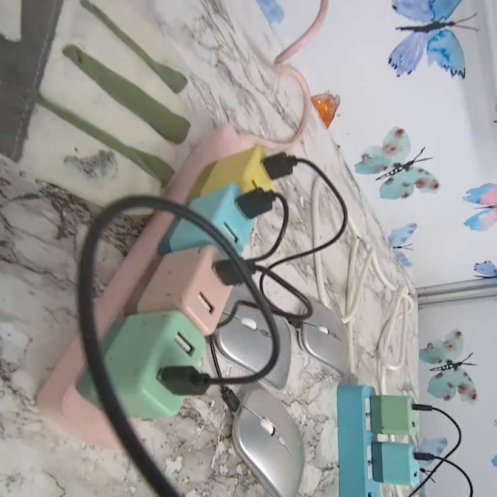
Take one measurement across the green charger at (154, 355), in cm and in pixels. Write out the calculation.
Real size ~ 4.4 cm
Opposite edges: (149, 312), (162, 417)
Size in the image = sqrt((162 - 149)**2 + (417 - 312)**2) = 106 px
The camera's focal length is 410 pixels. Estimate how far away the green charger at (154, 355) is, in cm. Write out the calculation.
Depth = focal length * real size / size in the image = 410 * 4.4 / 106 = 17.0 cm
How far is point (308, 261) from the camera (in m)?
0.462
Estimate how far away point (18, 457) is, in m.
0.188
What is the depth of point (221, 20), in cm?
36.8
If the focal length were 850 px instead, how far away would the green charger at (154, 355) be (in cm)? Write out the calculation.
Depth = focal length * real size / size in the image = 850 * 4.4 / 106 = 35.3 cm
